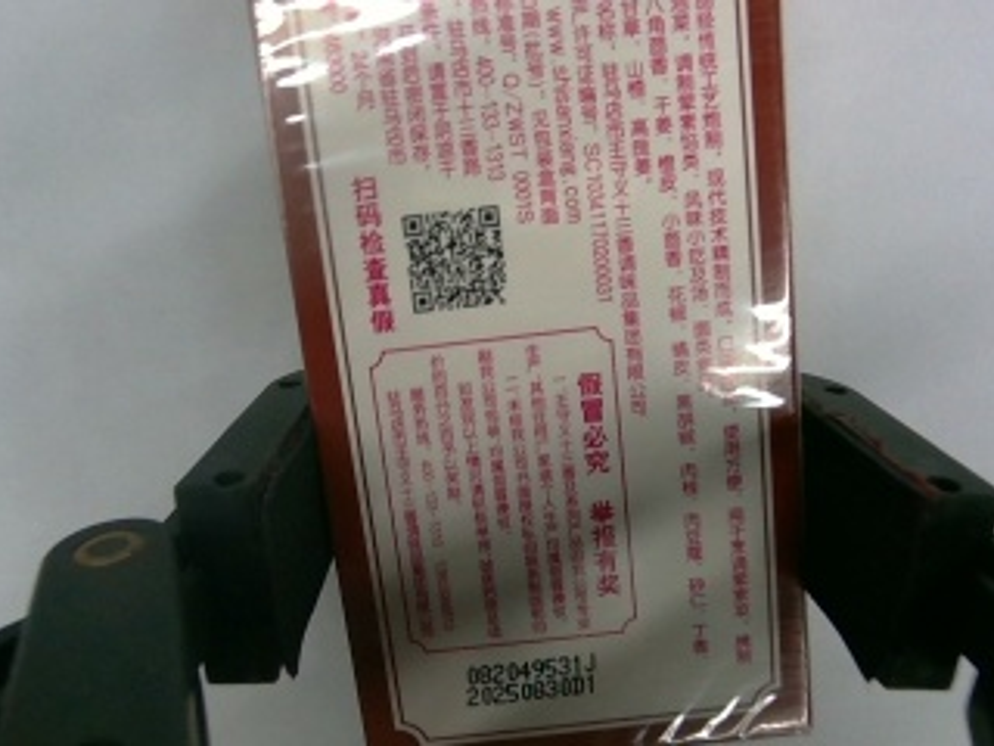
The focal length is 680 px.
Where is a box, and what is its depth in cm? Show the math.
Position in the image: (529, 144)
Edges: (309, 379), (789, 355)
Size in pixels = √((789 − 309)² + (379 − 355)²) = 481 px
Actual size ≈ 5.2 cm
Distance from the camera = focal length × actual size ÷ size in pixels = 680 × 5.2 ÷ 481 = 7.4 cm
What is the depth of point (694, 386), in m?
0.07
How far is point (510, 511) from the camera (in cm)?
7.5
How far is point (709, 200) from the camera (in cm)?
7.0
